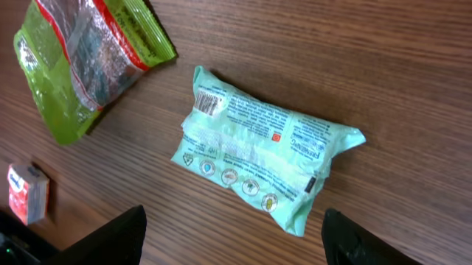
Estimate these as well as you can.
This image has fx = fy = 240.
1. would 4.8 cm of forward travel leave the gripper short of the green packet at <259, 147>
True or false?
true
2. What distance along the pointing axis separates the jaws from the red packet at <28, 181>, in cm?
18.2 cm
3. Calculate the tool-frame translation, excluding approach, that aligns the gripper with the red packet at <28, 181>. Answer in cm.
27.1 cm left, 11.7 cm down
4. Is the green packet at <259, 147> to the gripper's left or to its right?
right
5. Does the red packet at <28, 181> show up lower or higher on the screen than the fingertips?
higher
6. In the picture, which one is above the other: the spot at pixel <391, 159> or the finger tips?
the spot at pixel <391, 159>
